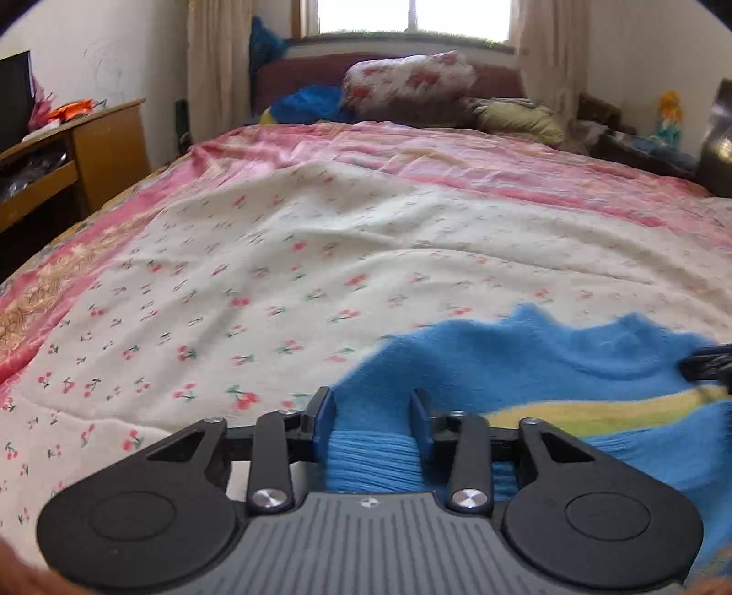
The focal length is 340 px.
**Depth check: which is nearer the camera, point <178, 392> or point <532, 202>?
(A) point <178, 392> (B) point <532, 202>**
(A)

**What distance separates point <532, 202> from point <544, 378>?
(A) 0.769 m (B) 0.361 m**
(B)

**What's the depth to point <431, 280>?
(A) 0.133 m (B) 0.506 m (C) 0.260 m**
(C)

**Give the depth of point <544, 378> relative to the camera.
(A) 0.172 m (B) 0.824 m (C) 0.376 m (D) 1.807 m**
(A)

